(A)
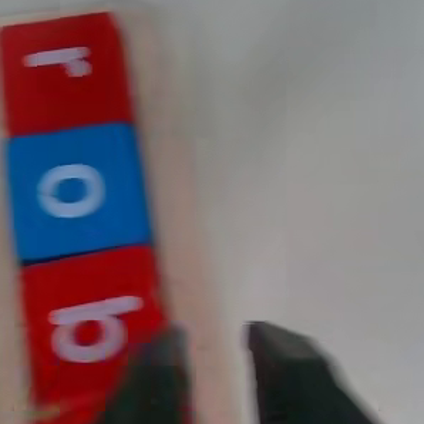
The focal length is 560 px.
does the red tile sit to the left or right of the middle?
left
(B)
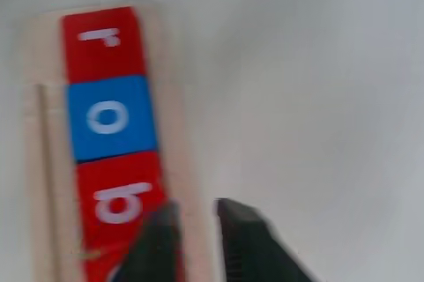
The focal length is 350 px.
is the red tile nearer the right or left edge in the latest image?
left
